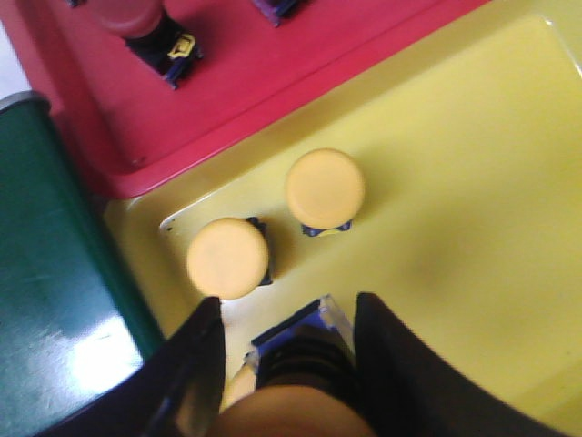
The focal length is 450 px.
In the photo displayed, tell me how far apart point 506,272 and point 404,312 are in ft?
0.217

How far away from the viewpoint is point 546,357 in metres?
0.268

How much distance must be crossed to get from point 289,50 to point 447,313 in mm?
194

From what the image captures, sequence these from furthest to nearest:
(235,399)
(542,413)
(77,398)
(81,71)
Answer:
1. (81,71)
2. (542,413)
3. (77,398)
4. (235,399)

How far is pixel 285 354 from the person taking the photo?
0.119 meters

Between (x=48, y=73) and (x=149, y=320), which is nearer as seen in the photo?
(x=149, y=320)

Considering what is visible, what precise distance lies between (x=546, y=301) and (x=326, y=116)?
0.173 meters

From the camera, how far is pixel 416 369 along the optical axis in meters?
0.079

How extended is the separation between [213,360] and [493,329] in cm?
22.9

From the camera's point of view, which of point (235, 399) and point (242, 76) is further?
point (242, 76)

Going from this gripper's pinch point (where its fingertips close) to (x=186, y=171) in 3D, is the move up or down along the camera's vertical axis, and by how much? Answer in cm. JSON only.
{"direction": "up", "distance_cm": 5.3}

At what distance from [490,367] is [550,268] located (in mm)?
70

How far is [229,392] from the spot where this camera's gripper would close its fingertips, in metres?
0.058

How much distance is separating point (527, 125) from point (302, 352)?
23.6 centimetres

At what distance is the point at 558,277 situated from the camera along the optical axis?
272 millimetres

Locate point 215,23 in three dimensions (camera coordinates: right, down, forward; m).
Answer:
(-0.047, -0.122, 0.297)

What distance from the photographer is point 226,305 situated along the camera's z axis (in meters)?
0.282

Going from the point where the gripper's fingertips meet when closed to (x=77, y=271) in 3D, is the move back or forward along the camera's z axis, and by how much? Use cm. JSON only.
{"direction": "forward", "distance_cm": 10.5}

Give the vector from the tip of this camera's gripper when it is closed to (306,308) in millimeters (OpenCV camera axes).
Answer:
(3, 2, 35)

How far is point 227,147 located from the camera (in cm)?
26.1

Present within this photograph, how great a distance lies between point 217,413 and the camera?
95 millimetres

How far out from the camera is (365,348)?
0.103m

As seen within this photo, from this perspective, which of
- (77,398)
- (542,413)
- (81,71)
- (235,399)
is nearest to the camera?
(235,399)

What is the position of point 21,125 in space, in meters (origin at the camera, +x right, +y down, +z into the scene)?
(-0.134, -0.042, 0.227)

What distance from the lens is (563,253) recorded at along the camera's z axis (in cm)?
27.3

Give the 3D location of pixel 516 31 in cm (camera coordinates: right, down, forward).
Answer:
(14.6, -11.3, 28.9)

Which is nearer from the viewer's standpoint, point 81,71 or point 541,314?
point 541,314
